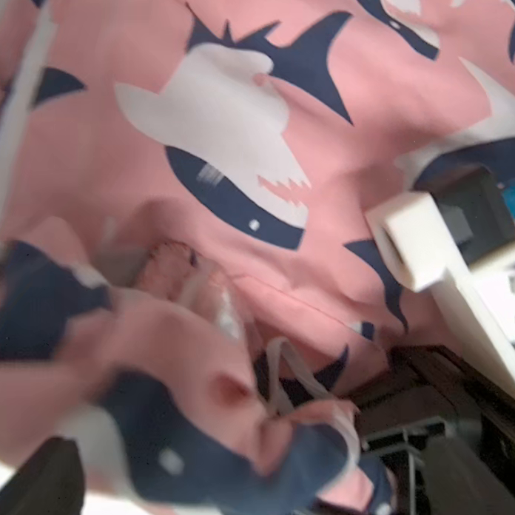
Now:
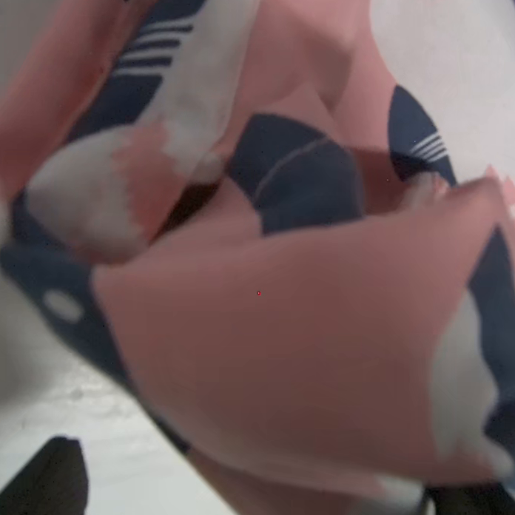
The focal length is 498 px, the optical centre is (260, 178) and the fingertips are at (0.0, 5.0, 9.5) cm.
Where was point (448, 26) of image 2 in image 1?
[193, 99]
